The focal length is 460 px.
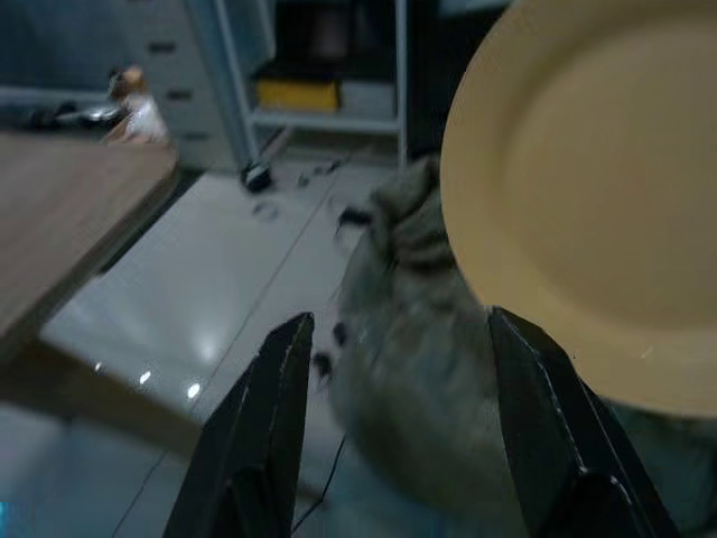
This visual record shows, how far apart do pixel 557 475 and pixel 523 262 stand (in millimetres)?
188

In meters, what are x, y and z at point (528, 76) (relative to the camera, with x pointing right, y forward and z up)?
(0.076, 0.215, 0.088)

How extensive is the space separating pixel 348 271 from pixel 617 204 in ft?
1.686

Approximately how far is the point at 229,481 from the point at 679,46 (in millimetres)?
222

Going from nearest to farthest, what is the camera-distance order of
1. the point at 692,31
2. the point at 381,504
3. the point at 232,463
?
the point at 232,463 < the point at 692,31 < the point at 381,504

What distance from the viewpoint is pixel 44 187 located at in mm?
407

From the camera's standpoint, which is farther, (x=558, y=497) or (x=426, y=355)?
(x=426, y=355)

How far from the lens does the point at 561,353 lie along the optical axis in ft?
0.283

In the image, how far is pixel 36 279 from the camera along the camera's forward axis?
1.059ft

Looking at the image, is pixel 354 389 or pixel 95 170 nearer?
pixel 95 170

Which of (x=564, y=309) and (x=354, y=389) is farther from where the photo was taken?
(x=354, y=389)

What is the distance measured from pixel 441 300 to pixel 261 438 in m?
0.563

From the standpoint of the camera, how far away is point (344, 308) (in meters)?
0.685

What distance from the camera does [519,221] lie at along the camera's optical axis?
0.804 feet

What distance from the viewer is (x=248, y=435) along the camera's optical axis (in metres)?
0.073

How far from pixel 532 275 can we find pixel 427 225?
0.435m

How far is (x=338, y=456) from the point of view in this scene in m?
0.916

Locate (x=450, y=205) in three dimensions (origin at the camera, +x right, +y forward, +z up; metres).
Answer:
(0.048, 0.260, 0.034)

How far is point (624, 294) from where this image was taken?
8.16 inches

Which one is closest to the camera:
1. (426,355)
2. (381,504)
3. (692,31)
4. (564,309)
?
(692,31)

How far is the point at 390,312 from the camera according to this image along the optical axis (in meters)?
0.651

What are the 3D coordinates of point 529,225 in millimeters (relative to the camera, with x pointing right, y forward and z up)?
(86, 243, 22)

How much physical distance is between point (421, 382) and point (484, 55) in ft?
1.406
